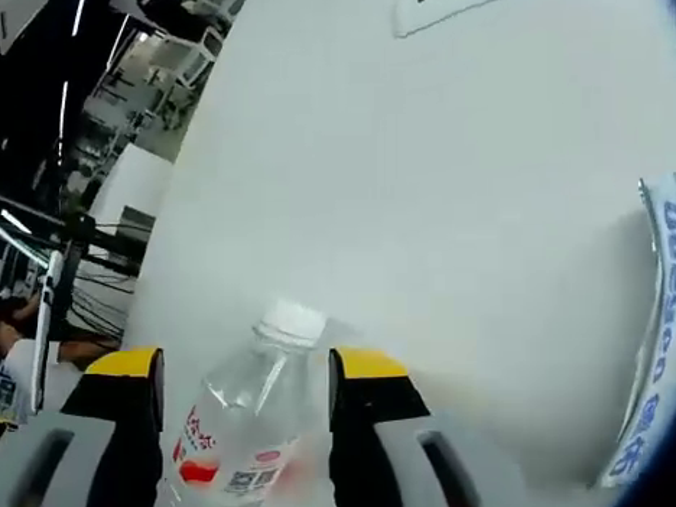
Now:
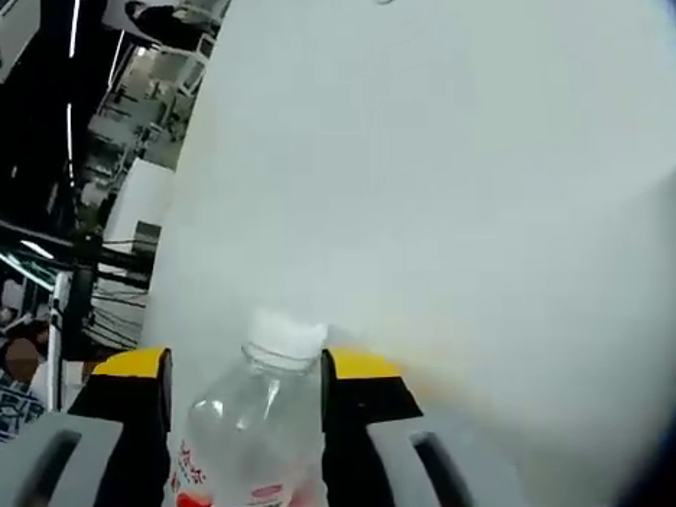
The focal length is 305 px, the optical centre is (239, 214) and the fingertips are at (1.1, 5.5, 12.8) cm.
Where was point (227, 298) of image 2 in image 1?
[224, 293]
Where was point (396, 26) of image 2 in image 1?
[412, 59]
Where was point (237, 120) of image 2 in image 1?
[244, 126]
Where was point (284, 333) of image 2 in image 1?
[291, 314]
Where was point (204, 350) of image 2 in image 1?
[199, 349]
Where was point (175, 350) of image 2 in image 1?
[166, 349]
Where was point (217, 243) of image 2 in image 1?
[216, 241]
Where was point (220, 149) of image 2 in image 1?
[224, 151]
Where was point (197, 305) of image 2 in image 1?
[192, 299]
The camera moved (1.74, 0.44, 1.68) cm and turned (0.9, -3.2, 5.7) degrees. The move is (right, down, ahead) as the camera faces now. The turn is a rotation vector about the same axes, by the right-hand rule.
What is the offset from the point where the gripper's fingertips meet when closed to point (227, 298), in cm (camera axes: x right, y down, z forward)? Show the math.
Match in image 1: (224, 293)
Lens distortion: small
Without the rotation = (224, 293) rotated by (-0.9, 3.2, -5.7) degrees = (249, 298)
Parallax in x = 249 - 227 = 22 px
Pixels from centre = 249 - 239 = 10 px
Depth = (focal length * move right - pixels from centre * move ahead) / parallax = (305 * 1.74 - 10 * 1.68) / 22 = (530.7 - 16.8) / 22 = 513.9 / 22 = 23.4 cm
Right of the camera ~ -0.9 cm
Down from the camera ~ 6.6 cm
Offset = (right, down, depth) - fingertips = (-0.9, 6.6, 23.4) - (1.1, 5.5, 12.8) = (-2.0, 1.1, 10.6) cm
Between the fingers? no
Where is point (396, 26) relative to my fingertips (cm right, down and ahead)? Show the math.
Match in image 1: (412, 59)
Lens distortion: too large to triangulate
Depth ~ 14.2 cm
Right of the camera ~ 9.6 cm
Down from the camera ~ -11.5 cm
Offset = (right, down, depth) - fingertips = (9.6, -11.5, 14.2) - (1.1, 5.5, 12.8) = (8.5, -17.0, 1.4) cm
Between the fingers? no
